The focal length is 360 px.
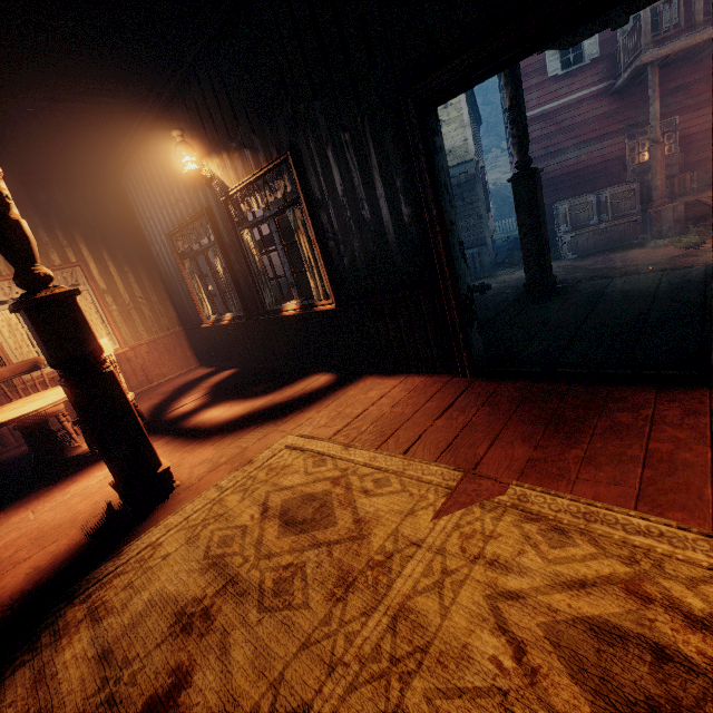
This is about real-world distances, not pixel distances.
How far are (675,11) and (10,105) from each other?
1683 cm

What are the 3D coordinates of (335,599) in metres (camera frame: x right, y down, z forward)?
(-0.09, 1.03, 1.50)

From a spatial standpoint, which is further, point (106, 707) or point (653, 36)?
point (653, 36)

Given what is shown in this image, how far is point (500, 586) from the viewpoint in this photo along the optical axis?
1.36 metres

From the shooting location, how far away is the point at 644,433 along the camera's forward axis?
195 cm

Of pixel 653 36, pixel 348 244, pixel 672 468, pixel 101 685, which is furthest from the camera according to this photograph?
pixel 653 36

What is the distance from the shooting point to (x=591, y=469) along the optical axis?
1819mm

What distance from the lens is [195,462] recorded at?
10.5ft

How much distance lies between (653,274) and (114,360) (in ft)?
21.7

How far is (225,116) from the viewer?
160 inches

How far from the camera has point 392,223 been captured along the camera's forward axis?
322 centimetres

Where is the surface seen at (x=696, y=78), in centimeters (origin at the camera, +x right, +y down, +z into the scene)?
(1058, -864, 1108)

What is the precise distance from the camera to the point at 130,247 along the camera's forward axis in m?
6.64

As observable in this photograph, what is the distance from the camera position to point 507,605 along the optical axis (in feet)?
4.24

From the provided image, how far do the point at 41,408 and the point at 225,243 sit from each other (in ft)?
9.60

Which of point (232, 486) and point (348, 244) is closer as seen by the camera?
point (232, 486)

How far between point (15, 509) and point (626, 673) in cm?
464

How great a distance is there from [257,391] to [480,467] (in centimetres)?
327

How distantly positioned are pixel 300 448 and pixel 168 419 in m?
2.66

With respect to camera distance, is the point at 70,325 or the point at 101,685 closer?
the point at 101,685

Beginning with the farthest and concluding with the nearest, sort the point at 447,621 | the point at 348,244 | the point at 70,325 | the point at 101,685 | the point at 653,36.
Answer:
the point at 653,36 → the point at 348,244 → the point at 70,325 → the point at 101,685 → the point at 447,621

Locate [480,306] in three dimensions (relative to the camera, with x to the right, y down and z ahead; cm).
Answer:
(189, -75, 542)

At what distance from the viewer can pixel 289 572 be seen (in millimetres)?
1715
